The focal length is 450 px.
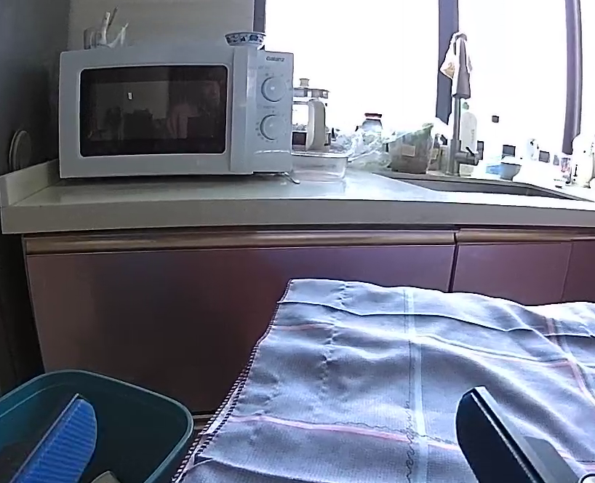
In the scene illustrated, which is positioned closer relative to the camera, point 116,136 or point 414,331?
point 414,331

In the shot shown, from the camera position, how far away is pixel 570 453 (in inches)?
9.47

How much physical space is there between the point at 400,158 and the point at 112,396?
1.042 meters

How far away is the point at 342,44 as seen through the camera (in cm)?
132.0

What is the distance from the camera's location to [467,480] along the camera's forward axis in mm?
224

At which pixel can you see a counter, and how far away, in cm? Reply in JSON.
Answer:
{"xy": [270, 198], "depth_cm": 65.7}

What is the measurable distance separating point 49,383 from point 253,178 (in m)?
0.584

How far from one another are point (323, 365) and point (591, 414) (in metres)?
0.228

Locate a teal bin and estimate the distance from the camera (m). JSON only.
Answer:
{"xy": [124, 425], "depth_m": 0.392}

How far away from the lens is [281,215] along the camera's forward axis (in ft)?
2.191

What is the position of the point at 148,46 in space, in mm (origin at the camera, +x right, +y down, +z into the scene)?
(-265, -357, 727)

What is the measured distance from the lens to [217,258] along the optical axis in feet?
2.144

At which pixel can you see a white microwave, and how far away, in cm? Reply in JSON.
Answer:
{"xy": [169, 118], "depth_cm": 77.5}

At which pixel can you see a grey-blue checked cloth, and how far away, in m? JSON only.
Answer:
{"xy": [415, 454], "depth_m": 0.244}

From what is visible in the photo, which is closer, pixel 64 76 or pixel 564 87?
pixel 64 76

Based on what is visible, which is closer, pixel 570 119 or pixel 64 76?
pixel 64 76

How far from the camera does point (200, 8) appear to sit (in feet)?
3.485

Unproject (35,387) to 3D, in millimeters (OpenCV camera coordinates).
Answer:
(-259, 142, 372)

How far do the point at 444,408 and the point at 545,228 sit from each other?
684 millimetres

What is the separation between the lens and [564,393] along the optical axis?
313mm

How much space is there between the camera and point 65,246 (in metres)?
0.588
